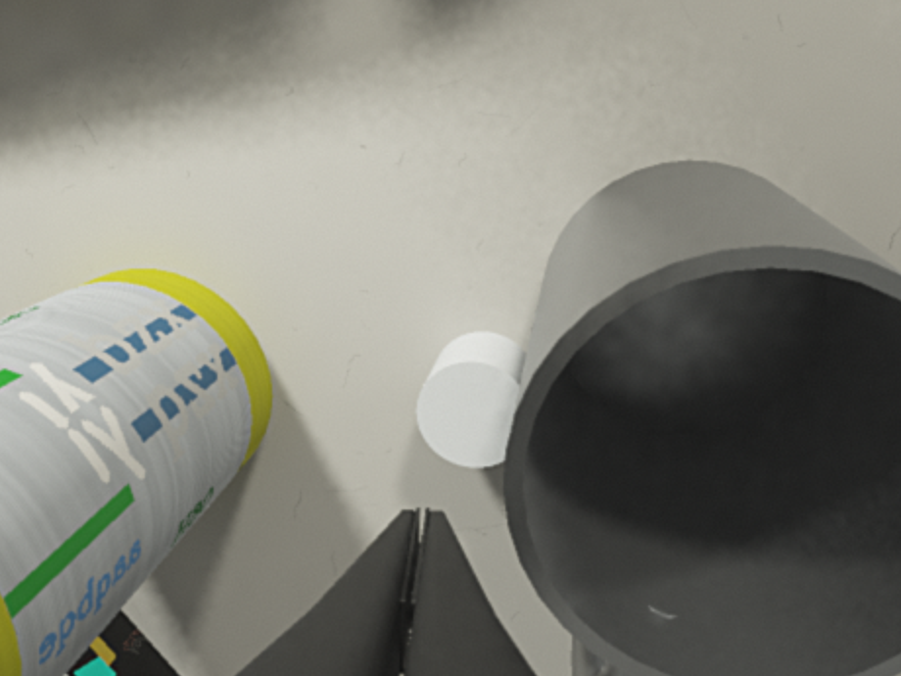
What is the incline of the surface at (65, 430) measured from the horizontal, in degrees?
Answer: 90°
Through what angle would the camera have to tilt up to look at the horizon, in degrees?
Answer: 68°
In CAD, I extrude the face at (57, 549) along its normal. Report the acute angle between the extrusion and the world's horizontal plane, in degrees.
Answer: 0°
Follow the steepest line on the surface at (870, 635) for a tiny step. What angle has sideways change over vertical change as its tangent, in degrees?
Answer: 0°
